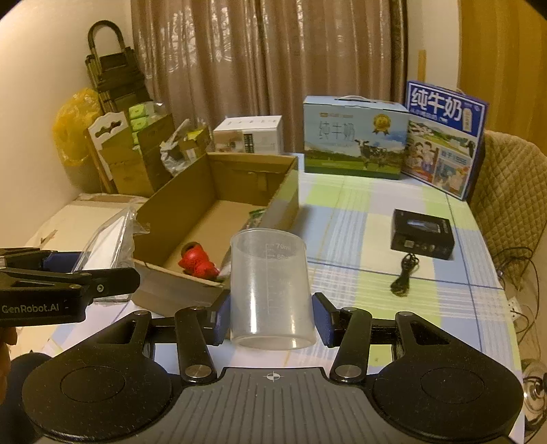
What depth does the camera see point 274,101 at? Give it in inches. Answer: Approximately 56.1in
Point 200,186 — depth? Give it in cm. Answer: Approximately 54.1cm
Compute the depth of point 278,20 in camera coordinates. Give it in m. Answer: Approximately 1.105m
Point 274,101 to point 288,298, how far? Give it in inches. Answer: Approximately 61.7in
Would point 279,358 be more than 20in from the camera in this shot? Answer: No
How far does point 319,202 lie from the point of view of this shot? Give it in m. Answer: Approximately 0.586m
